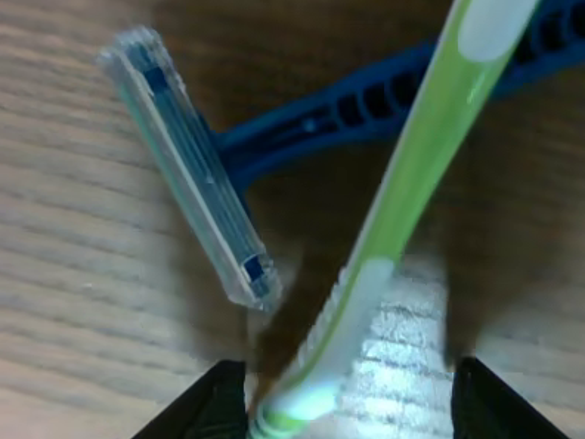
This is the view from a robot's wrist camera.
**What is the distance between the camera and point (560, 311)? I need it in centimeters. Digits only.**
9.1

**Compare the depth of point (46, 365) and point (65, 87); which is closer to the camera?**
point (65, 87)

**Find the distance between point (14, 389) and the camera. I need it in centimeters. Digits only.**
11.6

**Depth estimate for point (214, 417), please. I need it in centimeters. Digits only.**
8.2

